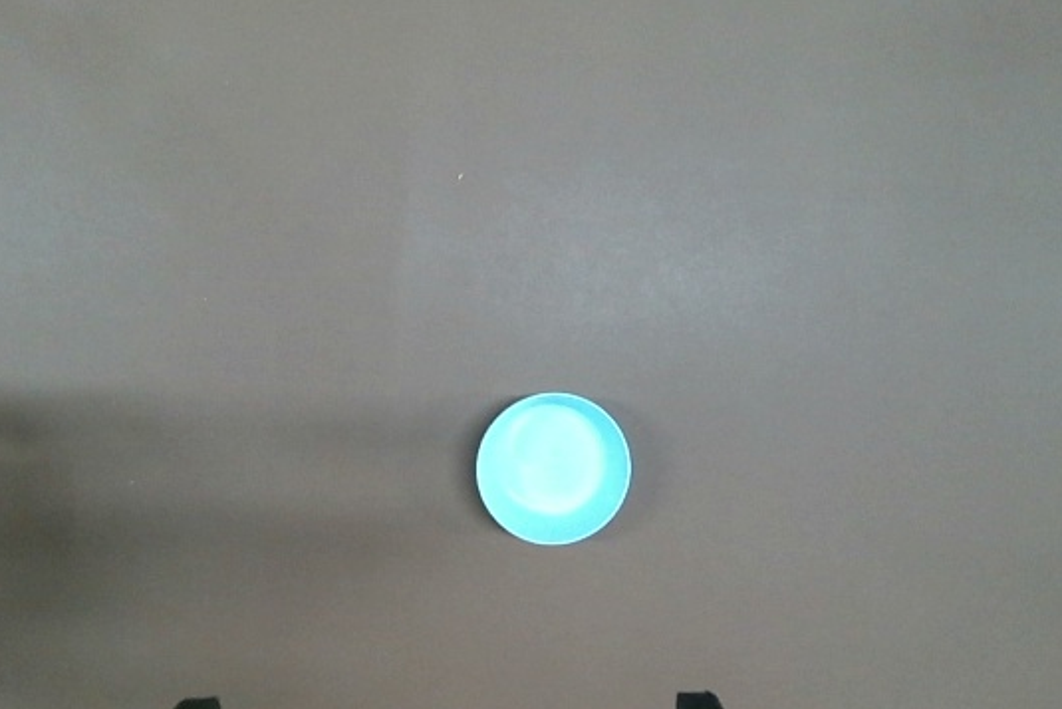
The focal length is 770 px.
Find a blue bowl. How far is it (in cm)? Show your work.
Position in the image: (556, 465)
Edge pixels: (477, 469), (630, 469)
Apparent span = 630 - 477 = 153 px
Actual span ≈ 12.2 cm
Distance = focal length × actual span / apparent span = 770 × 12.2 / 153 = 61.4 cm
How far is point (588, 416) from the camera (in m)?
0.609
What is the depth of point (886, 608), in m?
0.655
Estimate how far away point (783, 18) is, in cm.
59.8
